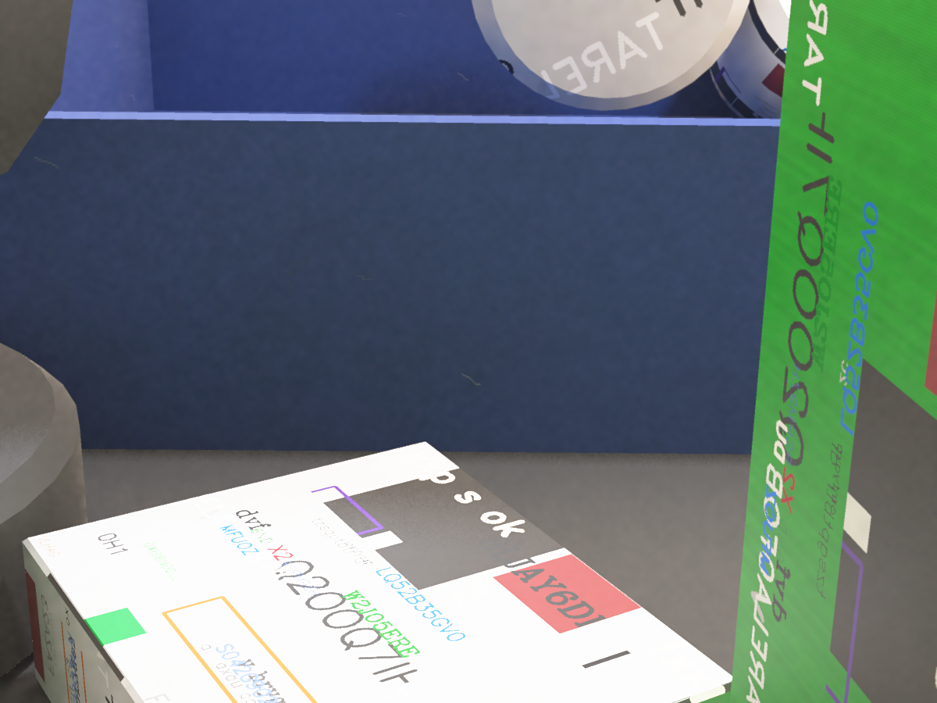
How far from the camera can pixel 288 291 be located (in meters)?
0.352

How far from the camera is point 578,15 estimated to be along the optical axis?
485 mm

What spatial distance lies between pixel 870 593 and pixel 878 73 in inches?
2.15

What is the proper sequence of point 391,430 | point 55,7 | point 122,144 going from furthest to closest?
1. point 391,430
2. point 122,144
3. point 55,7

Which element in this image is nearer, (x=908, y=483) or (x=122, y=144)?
(x=908, y=483)

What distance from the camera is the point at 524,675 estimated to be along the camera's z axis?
0.234m

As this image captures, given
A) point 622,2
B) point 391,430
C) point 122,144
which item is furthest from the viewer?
point 622,2

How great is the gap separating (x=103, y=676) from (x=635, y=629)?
79 mm

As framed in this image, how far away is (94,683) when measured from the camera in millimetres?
246

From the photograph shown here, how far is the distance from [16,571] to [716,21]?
0.292 meters

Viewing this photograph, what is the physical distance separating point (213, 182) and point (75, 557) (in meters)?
0.104

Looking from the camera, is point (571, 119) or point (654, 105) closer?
point (571, 119)

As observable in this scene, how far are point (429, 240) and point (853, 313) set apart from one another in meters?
0.182

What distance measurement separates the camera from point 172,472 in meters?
0.355

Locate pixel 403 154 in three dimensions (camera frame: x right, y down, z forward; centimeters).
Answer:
(-1.4, -4.1, 34.0)

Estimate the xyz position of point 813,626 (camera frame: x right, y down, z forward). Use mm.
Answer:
(40, 32, 190)

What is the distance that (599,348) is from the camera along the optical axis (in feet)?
1.172

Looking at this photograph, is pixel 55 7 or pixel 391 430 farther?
pixel 391 430

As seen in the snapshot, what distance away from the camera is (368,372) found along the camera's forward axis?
35.9cm

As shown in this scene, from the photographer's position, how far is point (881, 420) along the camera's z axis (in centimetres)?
16.9

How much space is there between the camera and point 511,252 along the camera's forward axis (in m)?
0.349

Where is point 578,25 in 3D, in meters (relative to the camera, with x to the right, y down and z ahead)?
(0.033, -0.096, 0.486)

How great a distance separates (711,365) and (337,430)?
83mm
